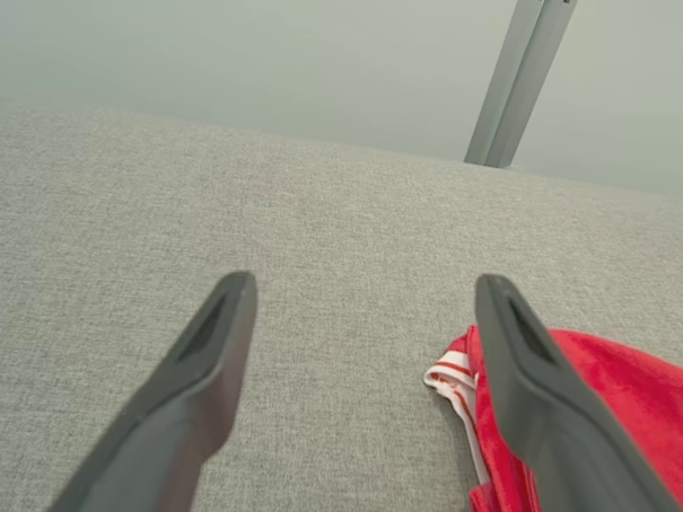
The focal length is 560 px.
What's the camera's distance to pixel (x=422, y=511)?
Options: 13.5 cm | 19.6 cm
19.6 cm

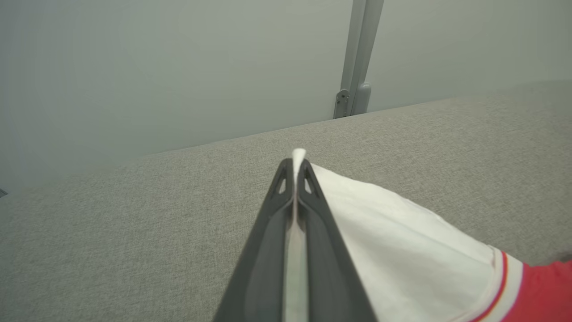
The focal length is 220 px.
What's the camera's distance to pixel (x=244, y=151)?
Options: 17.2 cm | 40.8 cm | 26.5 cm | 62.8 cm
26.5 cm

